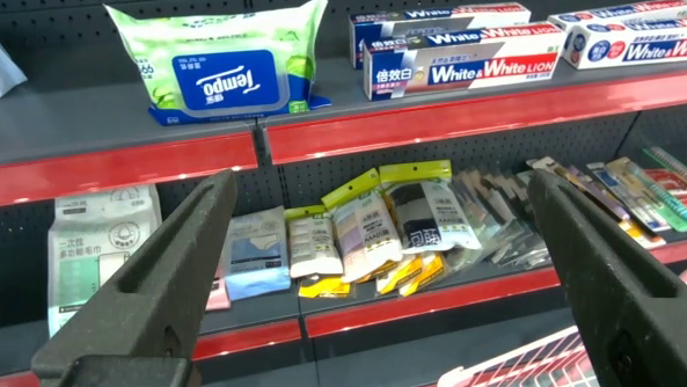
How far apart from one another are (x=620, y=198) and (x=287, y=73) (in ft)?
2.744

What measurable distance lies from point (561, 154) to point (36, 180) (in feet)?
3.306

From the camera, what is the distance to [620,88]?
1.515ft

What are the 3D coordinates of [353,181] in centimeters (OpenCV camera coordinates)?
(2.1, -2.6, 83.1)

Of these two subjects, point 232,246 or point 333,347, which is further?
point 333,347

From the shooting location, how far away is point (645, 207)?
0.833 metres

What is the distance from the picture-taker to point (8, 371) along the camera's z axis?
2.145ft

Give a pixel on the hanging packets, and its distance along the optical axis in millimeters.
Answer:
[375, 224], 737 millimeters

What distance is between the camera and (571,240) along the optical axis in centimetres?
10.1

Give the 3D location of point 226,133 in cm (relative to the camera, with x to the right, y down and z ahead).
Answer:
(-12.5, -6.3, 40.8)

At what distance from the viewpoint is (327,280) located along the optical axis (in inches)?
28.75

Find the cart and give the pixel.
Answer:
(526,375)

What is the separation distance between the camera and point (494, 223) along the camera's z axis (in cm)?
75.7

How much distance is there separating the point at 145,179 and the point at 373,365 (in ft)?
2.539

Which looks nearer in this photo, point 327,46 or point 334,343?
point 327,46

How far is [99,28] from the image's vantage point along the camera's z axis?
1.890 ft

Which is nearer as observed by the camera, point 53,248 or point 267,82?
point 267,82

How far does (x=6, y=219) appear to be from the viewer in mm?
752

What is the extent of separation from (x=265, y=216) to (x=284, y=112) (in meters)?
0.427
